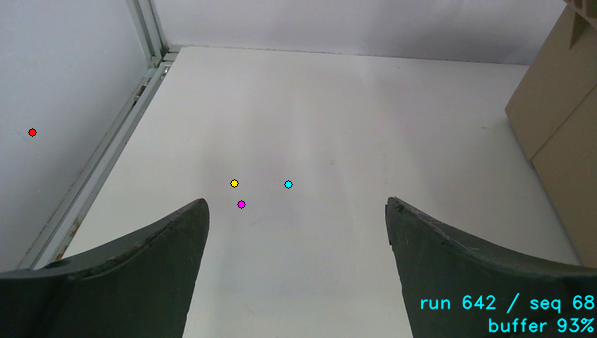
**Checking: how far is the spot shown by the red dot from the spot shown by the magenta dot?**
Best guess: 211 mm.

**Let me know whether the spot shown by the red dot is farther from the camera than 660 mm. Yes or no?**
no

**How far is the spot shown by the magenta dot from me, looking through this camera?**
It's 304 mm away.

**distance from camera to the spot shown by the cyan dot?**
That's 324 mm.

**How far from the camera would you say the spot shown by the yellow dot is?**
Looks like 321 mm.

